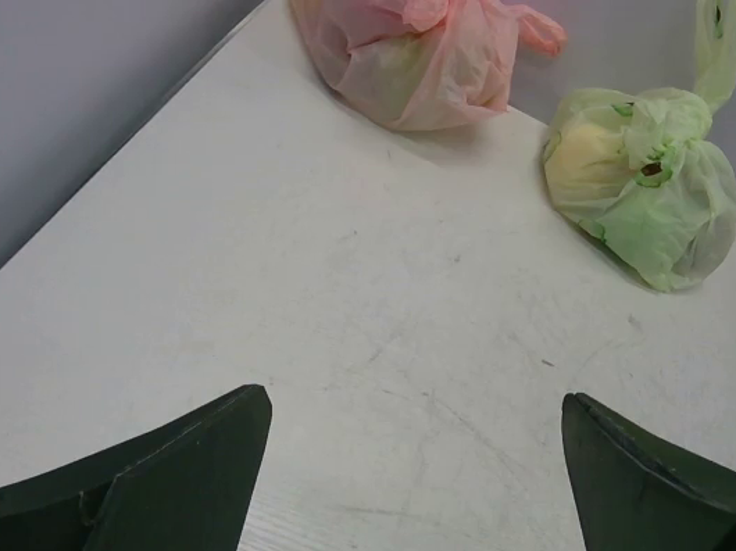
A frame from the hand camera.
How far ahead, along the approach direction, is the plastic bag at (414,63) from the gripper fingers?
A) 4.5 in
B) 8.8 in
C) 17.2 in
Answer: C)
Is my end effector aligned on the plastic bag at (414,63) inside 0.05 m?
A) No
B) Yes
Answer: A)
